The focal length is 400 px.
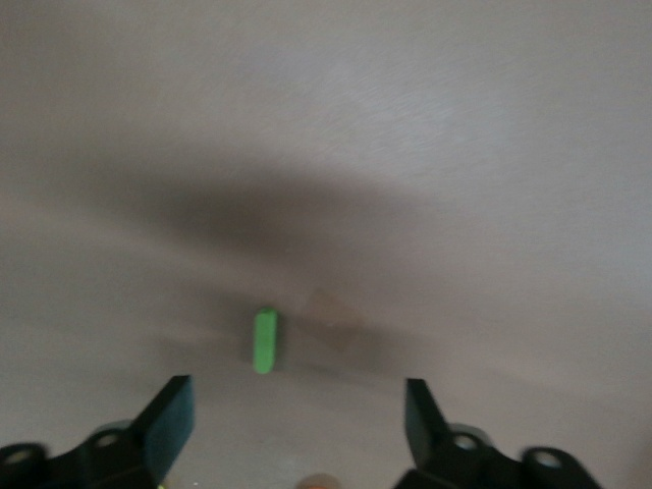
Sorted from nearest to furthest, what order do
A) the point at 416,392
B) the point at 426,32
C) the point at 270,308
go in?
the point at 416,392, the point at 426,32, the point at 270,308

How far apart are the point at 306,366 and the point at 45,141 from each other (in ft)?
0.542

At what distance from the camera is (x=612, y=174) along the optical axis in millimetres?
182

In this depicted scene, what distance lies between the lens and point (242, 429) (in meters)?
0.212

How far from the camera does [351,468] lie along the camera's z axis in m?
0.216

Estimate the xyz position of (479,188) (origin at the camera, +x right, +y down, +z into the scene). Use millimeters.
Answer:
(71, -27, 184)

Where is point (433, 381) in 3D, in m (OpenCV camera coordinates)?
(0.055, 0.071, 0.205)

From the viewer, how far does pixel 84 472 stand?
0.097m

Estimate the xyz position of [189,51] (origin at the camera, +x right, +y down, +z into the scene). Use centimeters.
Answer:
(-6.1, -8.6, 17.3)

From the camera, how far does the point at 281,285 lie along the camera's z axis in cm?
19.5

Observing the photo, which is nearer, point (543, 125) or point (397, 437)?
point (543, 125)

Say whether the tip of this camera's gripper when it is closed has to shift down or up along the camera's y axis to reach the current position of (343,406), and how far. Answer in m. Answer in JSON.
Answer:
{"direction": "down", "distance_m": 0.026}

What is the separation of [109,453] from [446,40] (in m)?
0.194

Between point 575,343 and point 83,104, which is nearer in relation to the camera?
point 83,104

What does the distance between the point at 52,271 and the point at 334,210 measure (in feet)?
0.472

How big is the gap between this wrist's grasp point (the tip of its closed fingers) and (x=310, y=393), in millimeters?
47

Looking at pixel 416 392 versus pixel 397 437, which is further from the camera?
pixel 397 437

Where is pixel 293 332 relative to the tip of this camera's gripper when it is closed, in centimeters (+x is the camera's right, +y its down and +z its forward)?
(-0.7, -1.6, 3.6)

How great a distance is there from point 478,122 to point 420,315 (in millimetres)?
95

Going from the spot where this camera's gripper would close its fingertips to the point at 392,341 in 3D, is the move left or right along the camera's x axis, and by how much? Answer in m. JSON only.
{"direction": "right", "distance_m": 0.043}

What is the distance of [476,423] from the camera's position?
0.687 ft

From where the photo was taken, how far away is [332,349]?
202mm

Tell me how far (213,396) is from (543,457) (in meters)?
0.162

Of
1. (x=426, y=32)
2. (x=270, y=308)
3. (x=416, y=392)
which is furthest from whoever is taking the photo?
(x=270, y=308)

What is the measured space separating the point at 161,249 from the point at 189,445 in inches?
4.35

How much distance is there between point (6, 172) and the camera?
0.606ft

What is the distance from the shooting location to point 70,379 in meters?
0.207
